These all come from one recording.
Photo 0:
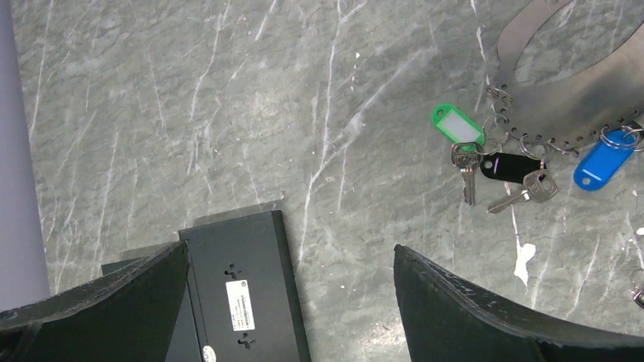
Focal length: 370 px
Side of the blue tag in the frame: right.
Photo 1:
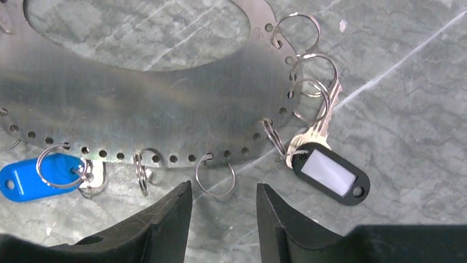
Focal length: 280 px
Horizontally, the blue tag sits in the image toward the left.
